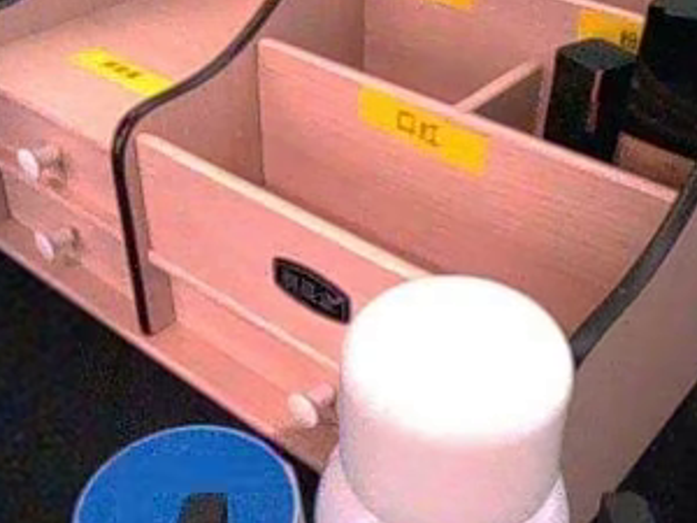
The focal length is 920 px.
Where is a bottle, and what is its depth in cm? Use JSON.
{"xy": [440, 505], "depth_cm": 13.4}
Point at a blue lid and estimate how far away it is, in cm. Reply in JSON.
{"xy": [126, 512], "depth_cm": 22.0}
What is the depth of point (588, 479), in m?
0.26
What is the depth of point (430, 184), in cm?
29.8
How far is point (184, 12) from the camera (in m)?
0.40
